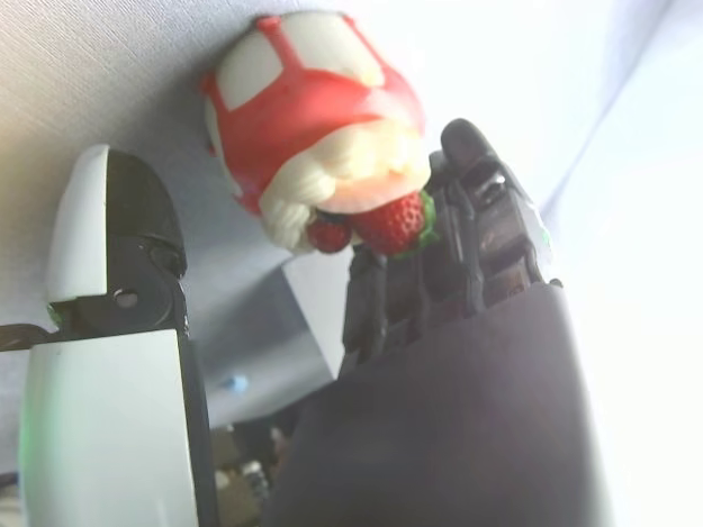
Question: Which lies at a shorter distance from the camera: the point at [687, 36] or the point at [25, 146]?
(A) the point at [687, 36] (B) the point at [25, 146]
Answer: (B)

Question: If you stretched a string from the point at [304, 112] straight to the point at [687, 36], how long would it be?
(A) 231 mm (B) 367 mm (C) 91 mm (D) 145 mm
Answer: (A)

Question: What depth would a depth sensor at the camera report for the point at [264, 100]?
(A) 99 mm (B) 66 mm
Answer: (A)

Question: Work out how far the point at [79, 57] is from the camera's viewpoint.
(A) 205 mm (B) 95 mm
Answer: (B)

